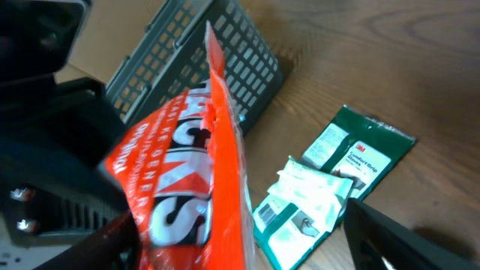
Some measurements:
(1) Distance of the red bag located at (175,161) from the gripper fingertips?
Solution: 3.4 centimetres, roughly.
(2) Distance of the basket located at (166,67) from the gripper fingertips?
Solution: 37.4 centimetres, roughly.
